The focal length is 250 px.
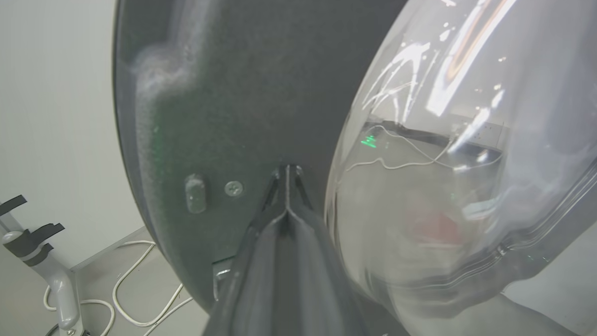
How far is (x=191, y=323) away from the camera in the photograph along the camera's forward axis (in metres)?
0.607

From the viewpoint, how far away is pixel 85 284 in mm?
750

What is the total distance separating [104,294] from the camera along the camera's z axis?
2.433 ft

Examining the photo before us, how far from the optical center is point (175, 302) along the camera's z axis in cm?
67.1

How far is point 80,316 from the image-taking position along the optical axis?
662mm
